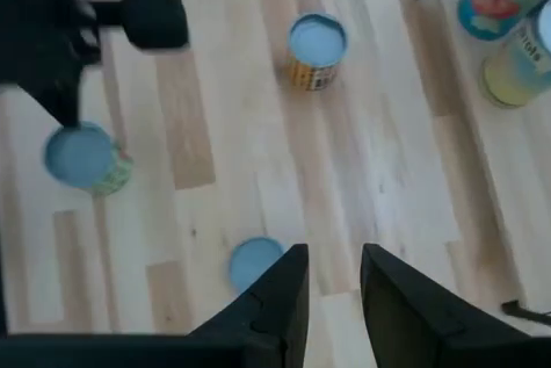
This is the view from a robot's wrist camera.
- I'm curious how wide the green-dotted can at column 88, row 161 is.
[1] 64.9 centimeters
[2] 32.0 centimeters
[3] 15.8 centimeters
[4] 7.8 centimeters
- [4]
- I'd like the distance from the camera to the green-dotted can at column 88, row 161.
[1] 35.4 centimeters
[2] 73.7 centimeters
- [1]
